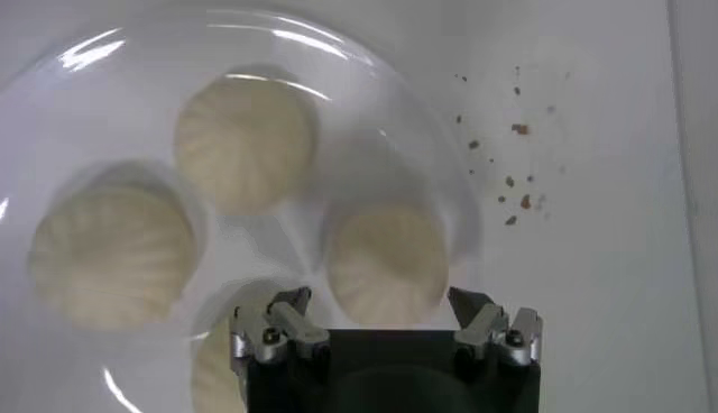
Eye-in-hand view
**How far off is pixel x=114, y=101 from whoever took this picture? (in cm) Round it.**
Maybe 22 centimeters.

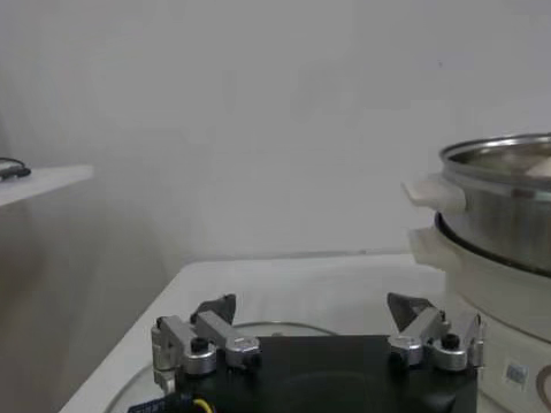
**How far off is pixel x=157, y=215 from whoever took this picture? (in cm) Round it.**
Maybe 73 centimeters.

